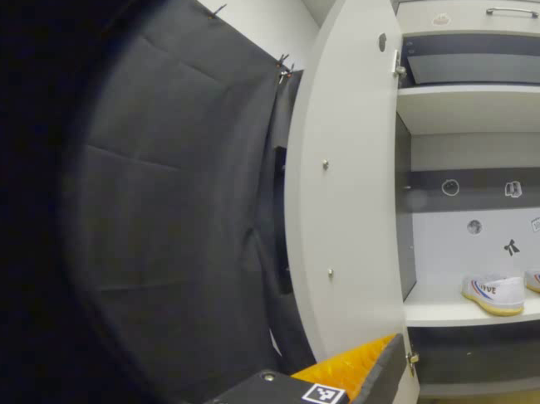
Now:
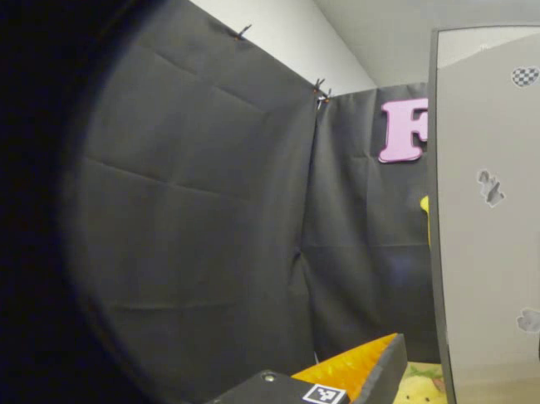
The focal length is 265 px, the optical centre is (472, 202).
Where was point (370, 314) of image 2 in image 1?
hidden
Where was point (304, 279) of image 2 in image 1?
[258, 258]
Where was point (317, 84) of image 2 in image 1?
[281, 59]
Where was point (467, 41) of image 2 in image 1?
[427, 10]
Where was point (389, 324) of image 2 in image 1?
hidden
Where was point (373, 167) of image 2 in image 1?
hidden
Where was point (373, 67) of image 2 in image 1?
hidden
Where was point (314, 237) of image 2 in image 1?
[268, 213]
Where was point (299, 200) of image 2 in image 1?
[254, 175]
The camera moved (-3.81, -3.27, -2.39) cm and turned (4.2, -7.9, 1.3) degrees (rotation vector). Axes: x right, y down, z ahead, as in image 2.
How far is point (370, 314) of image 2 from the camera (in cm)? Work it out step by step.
Match in image 1: hidden, so can't triangulate
Depth: about 95.3 cm
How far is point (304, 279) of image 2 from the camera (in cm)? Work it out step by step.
Match in image 1: (258, 258)
Lens distortion: too large to triangulate
Depth: about 92.1 cm
